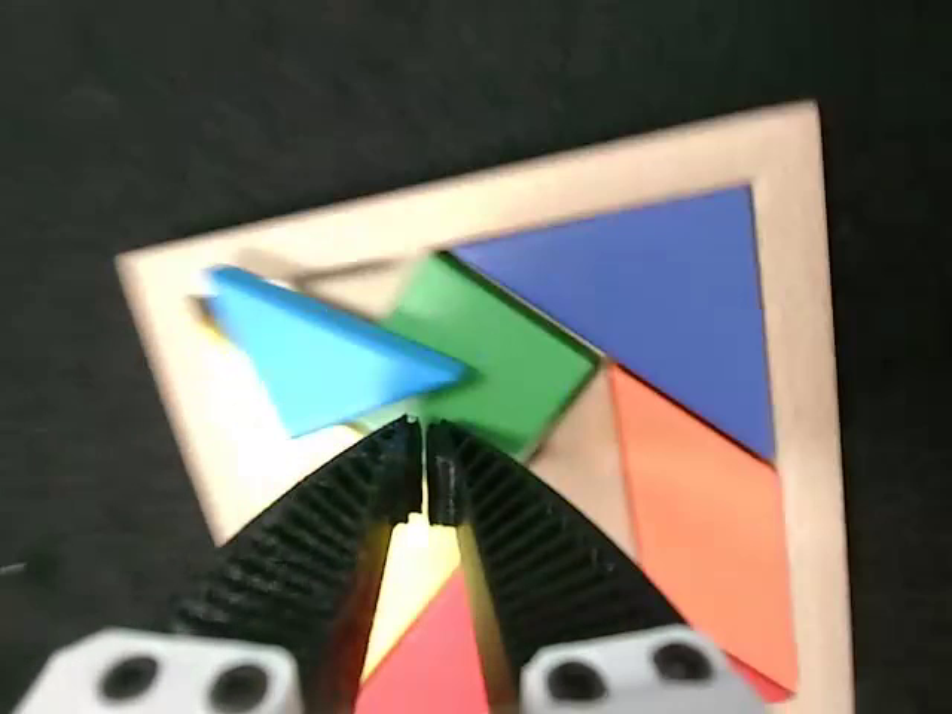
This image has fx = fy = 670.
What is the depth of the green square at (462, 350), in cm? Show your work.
Real span ≈ 3.8 cm
Endpoints: (395, 306), (560, 415)
Span in the image = √((560 - 395)² + (415 - 306)²) = 198 px
Distance from the camera = focal length × real span / span in the image = 670 × 3.8 / 198 = 12.9 cm
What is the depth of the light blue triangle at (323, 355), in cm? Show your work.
Real span ≈ 2.8 cm
Endpoints: (288, 434), (345, 310)
Span in the image = √((345 - 288)² + (434 - 310)²) = 136 px
Distance from the camera = focal length × real span / span in the image = 670 × 2.8 / 136 = 13.8 cm
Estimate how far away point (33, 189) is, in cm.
14.1
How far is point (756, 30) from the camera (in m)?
0.112
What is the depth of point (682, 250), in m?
0.121
